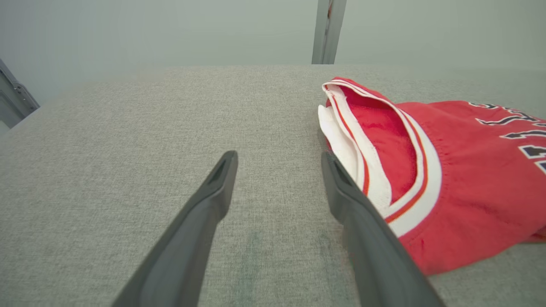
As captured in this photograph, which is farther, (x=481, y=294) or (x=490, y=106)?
(x=490, y=106)

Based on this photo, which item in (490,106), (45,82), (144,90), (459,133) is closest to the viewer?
(459,133)

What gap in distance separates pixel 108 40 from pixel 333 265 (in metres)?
0.78

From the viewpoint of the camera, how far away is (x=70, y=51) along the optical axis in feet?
1.90

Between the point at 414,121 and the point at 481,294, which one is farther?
the point at 414,121

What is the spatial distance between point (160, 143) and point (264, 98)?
13.5 cm

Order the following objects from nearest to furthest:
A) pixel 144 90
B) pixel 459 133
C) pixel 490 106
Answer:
pixel 459 133 < pixel 490 106 < pixel 144 90

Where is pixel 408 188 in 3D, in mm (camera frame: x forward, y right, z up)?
(141, 92, -30)

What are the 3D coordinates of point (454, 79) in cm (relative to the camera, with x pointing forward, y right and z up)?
(31.9, 28.5, 10.4)

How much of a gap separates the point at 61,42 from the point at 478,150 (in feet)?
3.03

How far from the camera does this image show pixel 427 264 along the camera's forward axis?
4.59 inches

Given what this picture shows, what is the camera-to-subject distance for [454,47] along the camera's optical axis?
2.126 ft

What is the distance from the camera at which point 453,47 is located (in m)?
0.65

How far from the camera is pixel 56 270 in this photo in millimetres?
126

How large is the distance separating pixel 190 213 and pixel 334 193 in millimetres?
55

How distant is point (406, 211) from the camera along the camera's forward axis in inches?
5.05

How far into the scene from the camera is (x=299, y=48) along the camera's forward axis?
0.64m

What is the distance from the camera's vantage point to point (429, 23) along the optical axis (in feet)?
1.97

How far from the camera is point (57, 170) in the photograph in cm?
18.6

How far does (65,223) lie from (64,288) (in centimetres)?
5.0

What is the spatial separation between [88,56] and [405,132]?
83.1 cm

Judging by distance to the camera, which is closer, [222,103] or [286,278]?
[286,278]

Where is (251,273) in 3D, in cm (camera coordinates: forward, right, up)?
(13.0, -1.5, -8.1)
